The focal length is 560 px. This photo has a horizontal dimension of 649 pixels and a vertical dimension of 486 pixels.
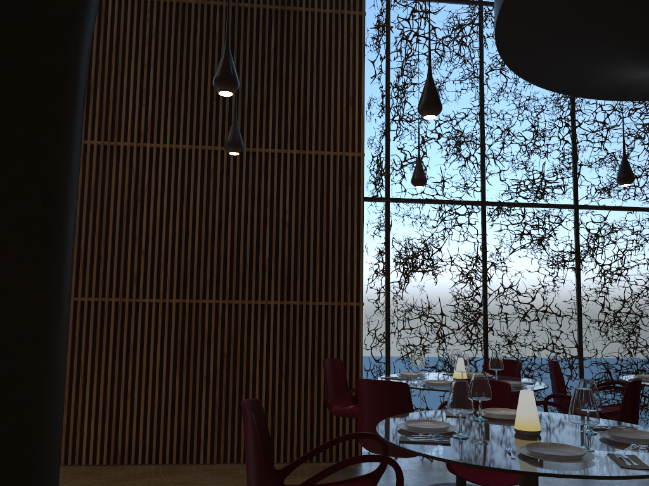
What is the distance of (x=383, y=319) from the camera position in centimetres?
750

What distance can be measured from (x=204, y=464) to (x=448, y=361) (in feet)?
10.9

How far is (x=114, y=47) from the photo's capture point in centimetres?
702

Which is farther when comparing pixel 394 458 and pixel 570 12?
pixel 394 458

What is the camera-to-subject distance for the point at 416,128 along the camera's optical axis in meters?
7.83

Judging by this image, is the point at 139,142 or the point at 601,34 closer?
the point at 601,34

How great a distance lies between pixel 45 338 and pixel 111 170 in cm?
596

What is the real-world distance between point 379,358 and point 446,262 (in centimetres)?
156

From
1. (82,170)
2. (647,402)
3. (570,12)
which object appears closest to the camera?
(570,12)

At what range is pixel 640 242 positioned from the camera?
7999 mm

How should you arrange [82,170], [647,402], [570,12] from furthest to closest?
[647,402] → [82,170] → [570,12]

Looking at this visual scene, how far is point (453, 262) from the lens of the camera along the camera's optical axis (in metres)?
7.68

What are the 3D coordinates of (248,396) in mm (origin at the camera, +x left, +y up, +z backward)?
(917, -1679, -6806)

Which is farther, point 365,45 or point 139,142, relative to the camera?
point 365,45

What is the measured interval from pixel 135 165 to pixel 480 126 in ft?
14.7

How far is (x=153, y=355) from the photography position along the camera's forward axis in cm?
674

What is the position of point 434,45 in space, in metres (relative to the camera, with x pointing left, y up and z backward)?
(-1.56, 3.03, -7.98)

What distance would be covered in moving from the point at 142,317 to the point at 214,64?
3.33m

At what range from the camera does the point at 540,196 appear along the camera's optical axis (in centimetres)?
791

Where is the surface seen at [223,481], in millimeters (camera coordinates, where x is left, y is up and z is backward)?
(1069, -2370, -5940)

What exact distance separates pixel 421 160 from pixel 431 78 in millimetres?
2900

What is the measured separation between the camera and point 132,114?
701cm

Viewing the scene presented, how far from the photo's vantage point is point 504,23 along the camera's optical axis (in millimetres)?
4610
